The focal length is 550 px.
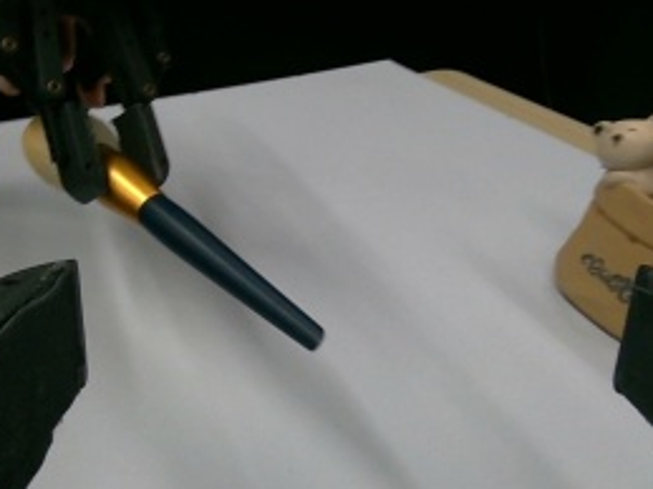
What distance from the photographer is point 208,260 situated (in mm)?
205

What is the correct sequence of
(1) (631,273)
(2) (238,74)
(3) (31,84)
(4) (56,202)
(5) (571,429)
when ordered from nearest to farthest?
(3) (31,84)
(5) (571,429)
(1) (631,273)
(4) (56,202)
(2) (238,74)

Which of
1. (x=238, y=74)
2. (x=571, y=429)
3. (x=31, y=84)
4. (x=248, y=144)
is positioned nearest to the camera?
(x=31, y=84)

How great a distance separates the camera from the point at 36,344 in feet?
0.24

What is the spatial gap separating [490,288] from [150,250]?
0.21 meters

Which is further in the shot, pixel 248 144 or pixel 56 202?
pixel 248 144

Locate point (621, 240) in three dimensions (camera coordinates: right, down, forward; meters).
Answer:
(0.139, -0.002, 0.266)

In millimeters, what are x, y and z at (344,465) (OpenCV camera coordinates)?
(7, 89, 224)

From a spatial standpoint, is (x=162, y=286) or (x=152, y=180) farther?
(x=162, y=286)

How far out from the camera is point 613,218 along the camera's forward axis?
268 mm

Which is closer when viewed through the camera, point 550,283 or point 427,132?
point 550,283

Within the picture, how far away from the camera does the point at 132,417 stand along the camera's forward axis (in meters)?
0.24

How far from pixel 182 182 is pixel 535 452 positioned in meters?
0.30

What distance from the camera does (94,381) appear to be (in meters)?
0.25

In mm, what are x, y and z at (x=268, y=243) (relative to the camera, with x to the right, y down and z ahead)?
(-38, -1, 351)

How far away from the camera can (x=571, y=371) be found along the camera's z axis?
26.9cm

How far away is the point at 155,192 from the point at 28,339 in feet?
0.53

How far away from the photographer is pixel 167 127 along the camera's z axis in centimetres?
49.7

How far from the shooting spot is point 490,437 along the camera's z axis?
237 millimetres

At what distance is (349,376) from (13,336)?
207 mm

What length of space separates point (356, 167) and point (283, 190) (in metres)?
0.07

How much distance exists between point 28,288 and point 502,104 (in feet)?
1.97

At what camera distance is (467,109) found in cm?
54.4
